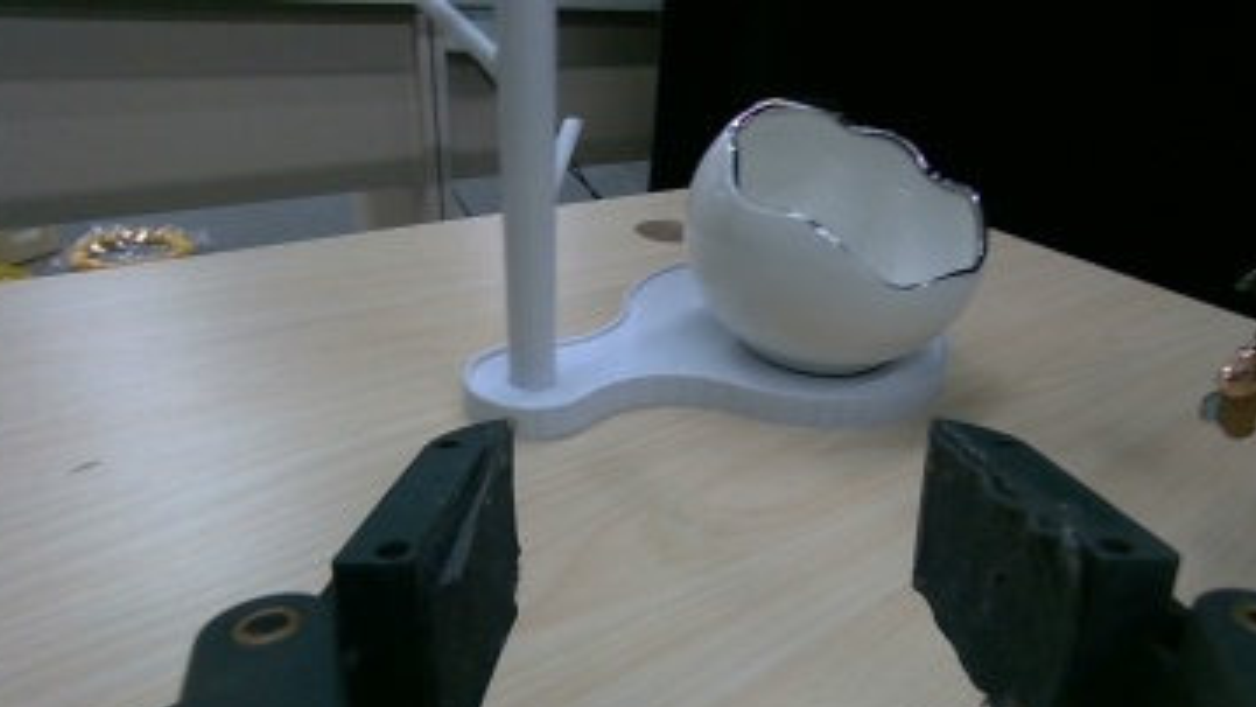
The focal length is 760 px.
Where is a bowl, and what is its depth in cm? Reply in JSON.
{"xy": [816, 236], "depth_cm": 28.9}
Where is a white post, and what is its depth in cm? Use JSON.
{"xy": [533, 173], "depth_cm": 27.3}
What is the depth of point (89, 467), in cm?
27.4
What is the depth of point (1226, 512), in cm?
30.8
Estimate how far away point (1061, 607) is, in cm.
7.1
